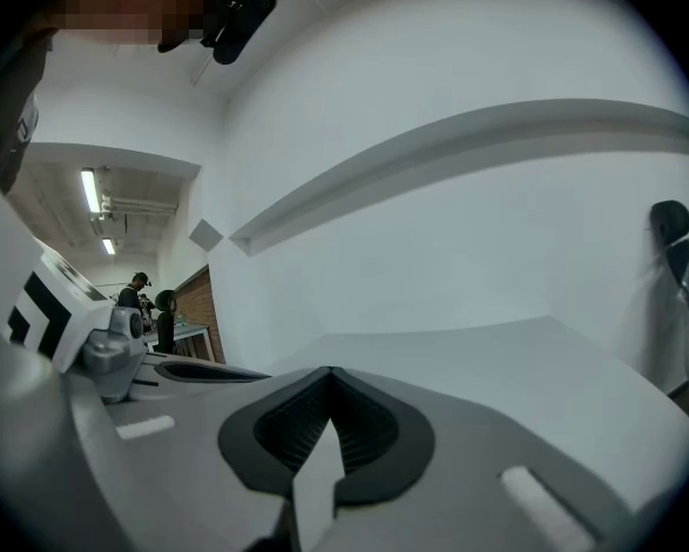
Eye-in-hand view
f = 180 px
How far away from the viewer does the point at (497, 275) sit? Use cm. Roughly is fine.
52 centimeters
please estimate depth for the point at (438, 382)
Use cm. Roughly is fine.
34 centimeters
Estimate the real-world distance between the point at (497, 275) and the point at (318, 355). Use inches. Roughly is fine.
28 inches
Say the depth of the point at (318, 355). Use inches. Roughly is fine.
25 inches
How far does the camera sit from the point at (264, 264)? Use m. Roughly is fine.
1.13 meters
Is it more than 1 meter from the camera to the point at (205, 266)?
yes
